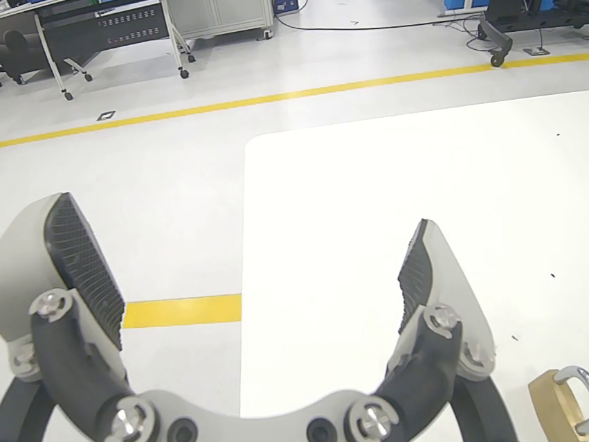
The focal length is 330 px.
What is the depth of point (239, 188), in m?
1.539
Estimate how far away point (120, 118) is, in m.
2.318
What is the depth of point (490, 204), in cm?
35.4
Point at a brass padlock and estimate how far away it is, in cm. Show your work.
Pixel: (560, 415)
Edges: (556, 371), (585, 441)
Apparent size = sqrt((585 - 556)^2 + (441 - 371)^2) = 76 px
True size ≈ 4.6 cm
Distance from the camera = focal length * true size / apparent size = 330 * 4.6 / 76 = 20.0 cm
